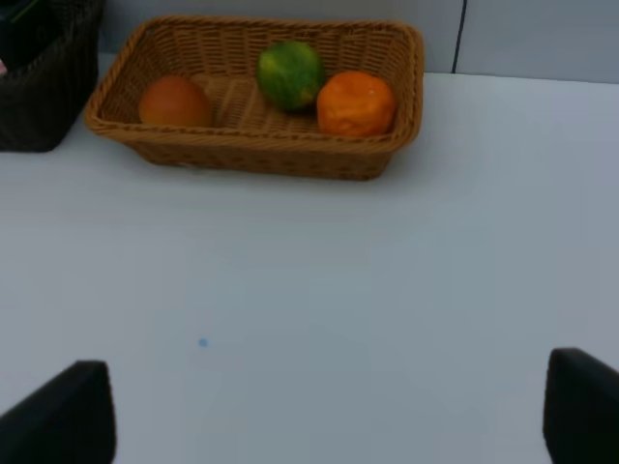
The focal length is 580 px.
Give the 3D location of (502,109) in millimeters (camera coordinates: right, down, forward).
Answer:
(194, -128, 588)

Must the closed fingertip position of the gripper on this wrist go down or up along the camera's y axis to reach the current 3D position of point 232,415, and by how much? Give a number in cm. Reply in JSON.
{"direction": "down", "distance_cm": 9.0}

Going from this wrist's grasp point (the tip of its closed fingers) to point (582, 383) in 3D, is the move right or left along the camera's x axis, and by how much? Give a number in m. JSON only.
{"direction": "right", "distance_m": 0.043}

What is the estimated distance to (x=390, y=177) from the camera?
1.759 feet

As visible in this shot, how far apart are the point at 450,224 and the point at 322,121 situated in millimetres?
145

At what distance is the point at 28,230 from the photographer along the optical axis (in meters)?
0.520

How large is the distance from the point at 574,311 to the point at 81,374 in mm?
404

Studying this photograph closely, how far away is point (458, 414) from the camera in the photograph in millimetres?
389

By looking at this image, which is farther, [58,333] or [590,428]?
[58,333]

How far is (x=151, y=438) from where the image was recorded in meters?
0.391

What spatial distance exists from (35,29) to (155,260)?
0.930 feet

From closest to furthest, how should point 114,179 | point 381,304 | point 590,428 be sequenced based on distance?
1. point 590,428
2. point 381,304
3. point 114,179

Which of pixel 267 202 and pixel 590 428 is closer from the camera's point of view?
pixel 590 428

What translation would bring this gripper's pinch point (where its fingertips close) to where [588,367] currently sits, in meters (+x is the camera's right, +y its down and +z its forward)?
(0.045, -0.007, -0.015)

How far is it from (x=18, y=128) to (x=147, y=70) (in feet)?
0.442

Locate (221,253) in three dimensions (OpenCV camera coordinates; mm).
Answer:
(-73, 14, 488)

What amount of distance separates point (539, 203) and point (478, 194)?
0.166 ft

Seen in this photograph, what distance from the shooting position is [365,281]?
462 mm

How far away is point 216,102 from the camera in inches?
23.93

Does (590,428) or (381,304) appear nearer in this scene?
(590,428)

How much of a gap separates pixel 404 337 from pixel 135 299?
212 mm

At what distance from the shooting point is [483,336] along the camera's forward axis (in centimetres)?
42.4

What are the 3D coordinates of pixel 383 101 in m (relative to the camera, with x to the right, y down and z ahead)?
(0.065, -0.118, 0.511)

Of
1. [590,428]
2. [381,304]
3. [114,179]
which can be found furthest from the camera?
[114,179]

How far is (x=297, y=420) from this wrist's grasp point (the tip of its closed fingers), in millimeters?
288

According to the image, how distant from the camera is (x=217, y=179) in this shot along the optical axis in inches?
21.55

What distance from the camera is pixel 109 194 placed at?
0.543 metres
